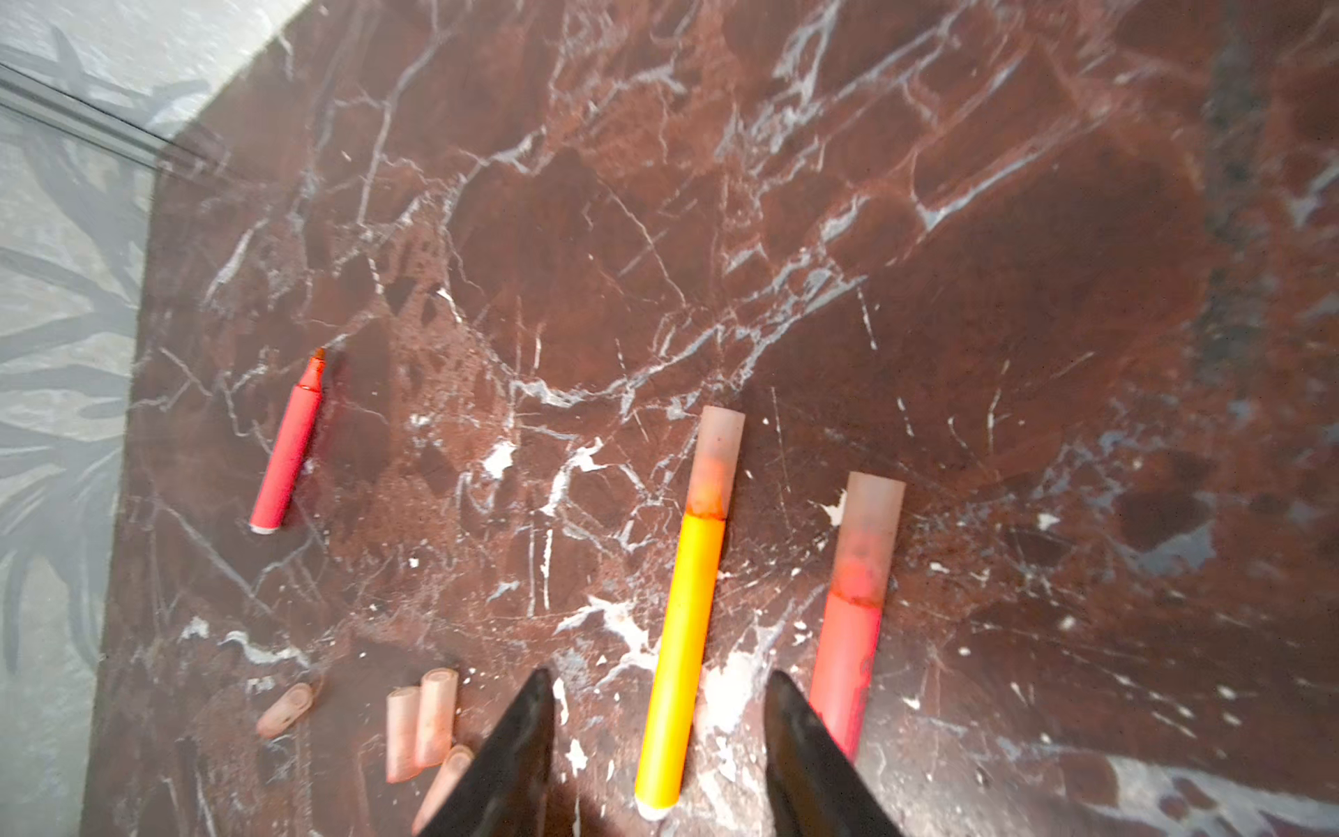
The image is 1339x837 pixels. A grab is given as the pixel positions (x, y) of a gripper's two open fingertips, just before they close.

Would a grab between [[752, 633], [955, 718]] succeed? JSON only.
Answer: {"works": true}

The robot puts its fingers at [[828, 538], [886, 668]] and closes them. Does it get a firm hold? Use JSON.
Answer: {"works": false, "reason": "too_narrow"}

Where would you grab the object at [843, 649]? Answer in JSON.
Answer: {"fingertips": [[794, 580], [925, 624]]}

